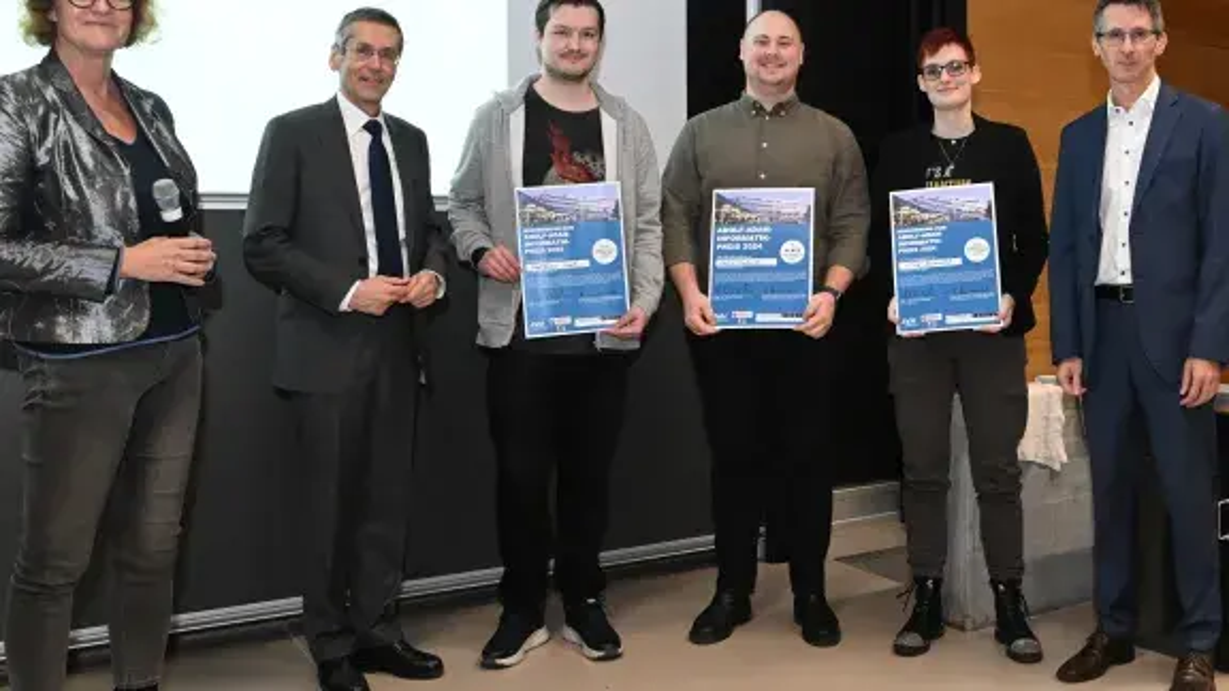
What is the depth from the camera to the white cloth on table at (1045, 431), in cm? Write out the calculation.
Edges: (1054, 383), (1041, 465)
True span parallel to the image plane ≈ 24.4 cm
Apparent span = √((1054 − 1041)² + (465 − 383)²) = 83 px
Focal length ≈ 1010 px
Depth = focal length × true span / apparent span = 1010 × 24.4 / 83 = 296.9 cm
